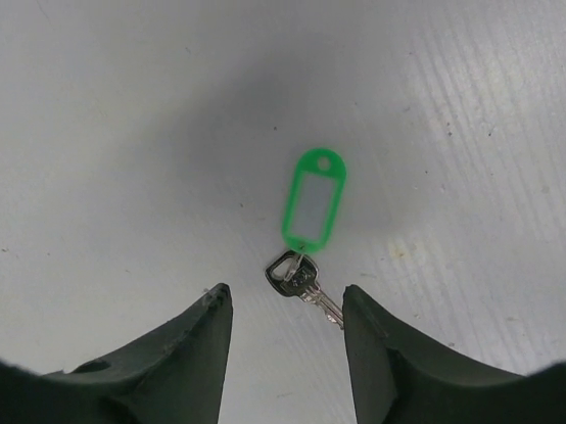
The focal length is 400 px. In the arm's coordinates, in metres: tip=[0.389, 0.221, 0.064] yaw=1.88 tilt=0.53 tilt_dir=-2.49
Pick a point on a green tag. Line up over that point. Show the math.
Green tag: at (321, 173)
Spot straight below the gripper: (305, 252)
Offset right in the picture: about 0.007 m
Offset up in the picture: about 0.038 m
Picture right, in the arm's axes = (cos(yaw), sin(yaw)) = (cos(1.88), sin(1.88)) = (-0.304, 0.953)
Picture up, in the arm's axes = (-sin(yaw), cos(yaw)) = (-0.953, -0.304)
Move = offset right * picture right + offset up * picture up = 0.007 * (-0.304, 0.953) + 0.038 * (-0.953, -0.304) = (-0.038, -0.005) m
Target = tip + move = (0.389, 0.221) + (-0.038, -0.005) = (0.351, 0.216) m
Distance to move = sqrt((-0.038)^2 + (-0.005)^2) = 0.038 m
Already lined up (within 0.02 m)? 0.038 >= 0.02, so no
